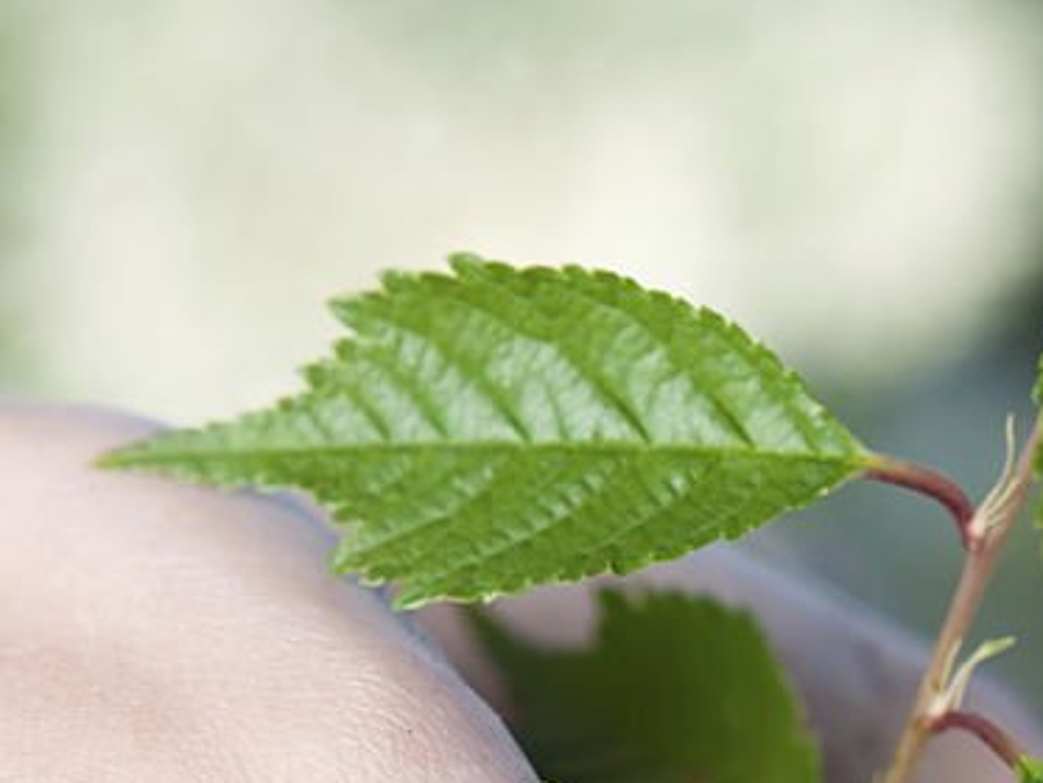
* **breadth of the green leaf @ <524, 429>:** 2.2 cm
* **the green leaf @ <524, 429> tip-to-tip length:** 5.3 cm
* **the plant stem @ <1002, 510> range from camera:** 29.7 cm
